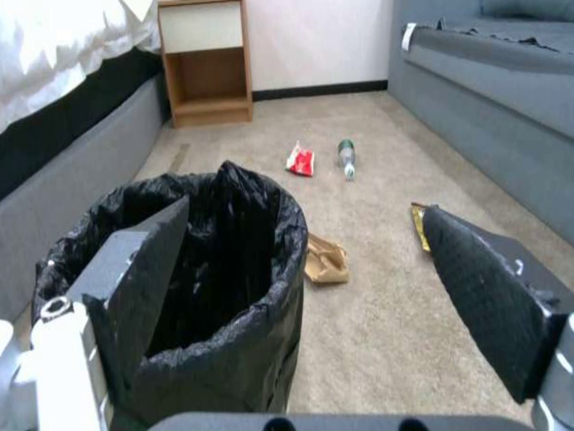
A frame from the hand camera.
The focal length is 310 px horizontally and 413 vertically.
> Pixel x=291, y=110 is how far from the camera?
168.7 cm.
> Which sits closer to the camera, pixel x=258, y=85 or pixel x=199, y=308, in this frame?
Pixel x=199, y=308.
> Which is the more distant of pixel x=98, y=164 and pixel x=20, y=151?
Pixel x=98, y=164.
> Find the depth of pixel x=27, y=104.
62.8 cm.
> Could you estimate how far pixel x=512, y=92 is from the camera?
85.6 cm.
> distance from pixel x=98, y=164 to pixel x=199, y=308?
66.9 cm.
